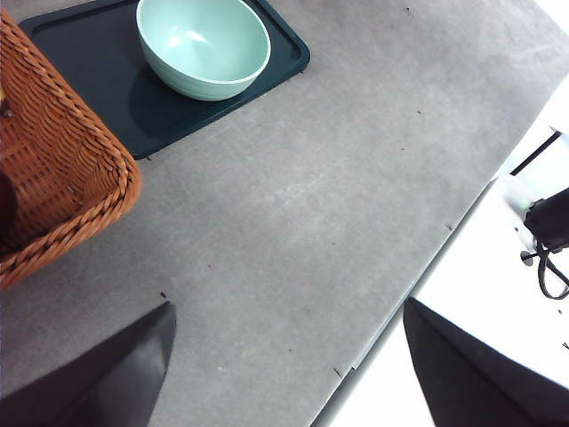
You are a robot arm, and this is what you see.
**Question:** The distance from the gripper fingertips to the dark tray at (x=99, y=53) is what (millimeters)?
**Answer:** 364mm

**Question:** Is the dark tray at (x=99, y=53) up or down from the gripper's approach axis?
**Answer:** up

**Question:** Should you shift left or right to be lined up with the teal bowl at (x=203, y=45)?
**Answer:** left

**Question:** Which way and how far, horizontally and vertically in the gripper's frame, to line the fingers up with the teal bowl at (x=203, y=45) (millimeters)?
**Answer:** left 94mm, then up 88mm

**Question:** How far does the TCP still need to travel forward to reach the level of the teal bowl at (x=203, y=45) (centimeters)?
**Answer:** 35.8cm

